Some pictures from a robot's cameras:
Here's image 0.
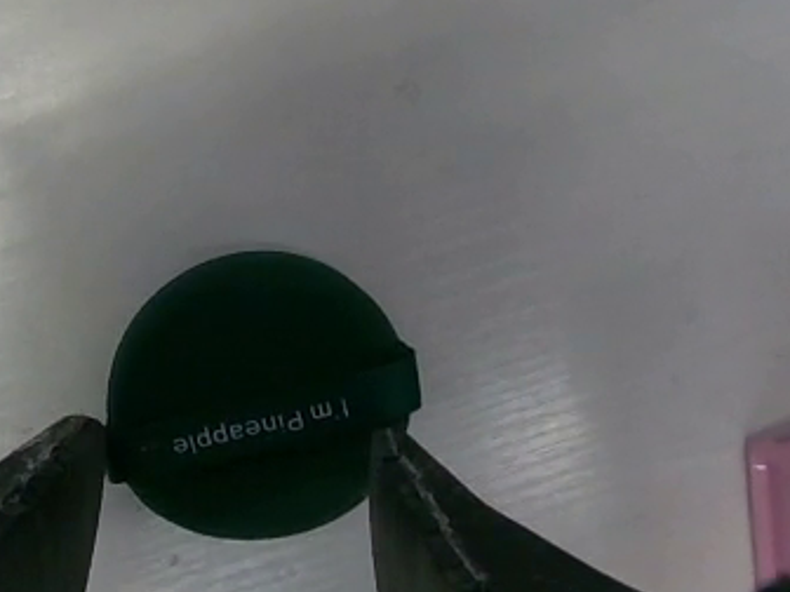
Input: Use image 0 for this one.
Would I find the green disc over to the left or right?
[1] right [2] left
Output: 2
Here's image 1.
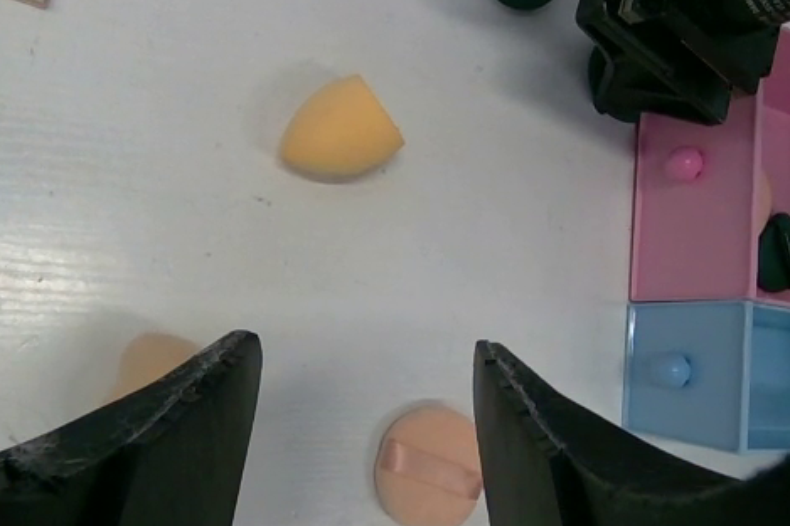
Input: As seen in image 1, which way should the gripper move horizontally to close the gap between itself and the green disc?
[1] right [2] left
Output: 1
